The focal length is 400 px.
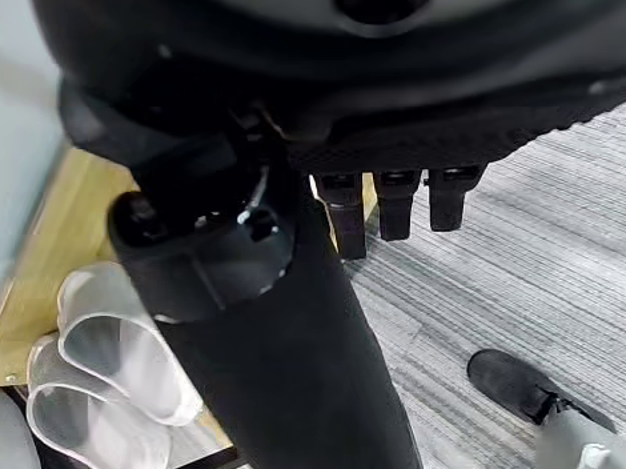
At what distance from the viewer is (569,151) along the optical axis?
0.551 metres

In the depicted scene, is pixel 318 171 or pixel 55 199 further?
pixel 55 199

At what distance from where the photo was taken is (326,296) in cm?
6.9

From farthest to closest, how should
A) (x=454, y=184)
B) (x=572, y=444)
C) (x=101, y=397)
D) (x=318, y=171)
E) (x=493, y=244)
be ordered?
(x=493, y=244), (x=101, y=397), (x=572, y=444), (x=454, y=184), (x=318, y=171)

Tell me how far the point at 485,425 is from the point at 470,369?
78mm

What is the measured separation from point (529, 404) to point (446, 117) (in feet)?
1.908

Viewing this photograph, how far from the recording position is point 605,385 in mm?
478

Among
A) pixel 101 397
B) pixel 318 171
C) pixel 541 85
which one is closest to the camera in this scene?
pixel 541 85

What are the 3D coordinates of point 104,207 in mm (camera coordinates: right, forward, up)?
(-256, 525, 32)

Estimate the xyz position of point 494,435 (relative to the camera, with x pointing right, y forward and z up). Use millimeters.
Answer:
(251, 520, -277)

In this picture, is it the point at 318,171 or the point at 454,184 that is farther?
the point at 454,184

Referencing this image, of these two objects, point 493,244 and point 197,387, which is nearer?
point 197,387

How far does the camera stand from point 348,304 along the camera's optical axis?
0.074 meters

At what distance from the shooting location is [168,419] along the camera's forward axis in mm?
399

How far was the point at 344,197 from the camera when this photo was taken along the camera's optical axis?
13.3 centimetres

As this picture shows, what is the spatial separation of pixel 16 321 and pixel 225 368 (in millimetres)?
561

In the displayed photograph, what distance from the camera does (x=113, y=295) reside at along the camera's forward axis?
17.85 inches

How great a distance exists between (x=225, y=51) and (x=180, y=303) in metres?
0.036

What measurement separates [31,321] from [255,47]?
59.1 centimetres

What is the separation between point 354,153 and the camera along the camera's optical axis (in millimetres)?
66

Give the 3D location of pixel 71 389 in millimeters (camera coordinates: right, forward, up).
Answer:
(-260, 443, -168)

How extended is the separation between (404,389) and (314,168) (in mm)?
593

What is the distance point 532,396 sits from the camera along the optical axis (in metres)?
0.507
